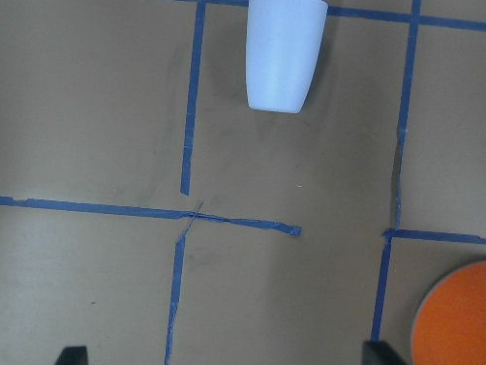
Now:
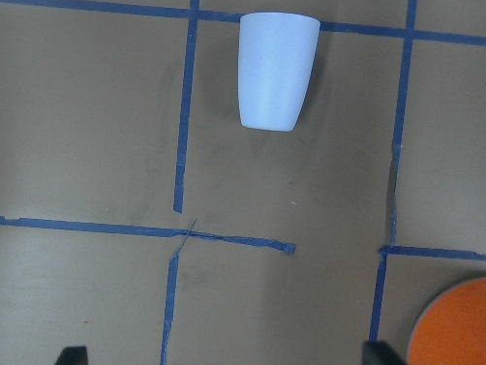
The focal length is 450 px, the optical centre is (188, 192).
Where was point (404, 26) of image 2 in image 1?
[409, 11]
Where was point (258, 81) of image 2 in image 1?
[267, 62]
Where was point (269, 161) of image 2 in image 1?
[276, 144]
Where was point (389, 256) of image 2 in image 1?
[394, 239]
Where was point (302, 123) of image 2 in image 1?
[309, 106]
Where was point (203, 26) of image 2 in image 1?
[211, 10]
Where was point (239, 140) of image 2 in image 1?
[246, 123]
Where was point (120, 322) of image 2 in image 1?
[127, 304]
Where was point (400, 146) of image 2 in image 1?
[405, 130]
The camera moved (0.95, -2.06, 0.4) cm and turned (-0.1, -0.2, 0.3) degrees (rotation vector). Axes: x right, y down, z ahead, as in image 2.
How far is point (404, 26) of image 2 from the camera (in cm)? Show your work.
In image 1: (409, 11)
Lens distortion: small
Corrected for the turn = (409, 11) rotated by (0.1, 0.2, -0.3) degrees = (410, 9)
Disparity in y = 9 − 26 = -17 px
Pixels from centre = 9 − 192 = -183 px
Depth = (focal length × move down − pixels from centre × move ahead) ÷ disparity = (450 × (-2.06) − (-183) × 0.4) ÷ (-17) = (-927 − (-73.2)) ÷ (-17) = -853.8 ÷ (-17) = 50.2 cm
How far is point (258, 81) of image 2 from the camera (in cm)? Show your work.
In image 1: (267, 62)
Lens distortion: small
Corrected for the turn = (267, 62) rotated by (0.1, 0.2, -0.3) degrees = (268, 61)
Disparity in y = 61 − 81 = -20 px
Pixels from centre = 61 − 192 = -131 px
Depth = (focal length × move down − pixels from centre × move ahead) ÷ disparity = (450 × (-2.06) − (-131) × 0.4) ÷ (-20) = (-927 − (-52.4)) ÷ (-20) = -874.6 ÷ (-20) = 43.7 cm
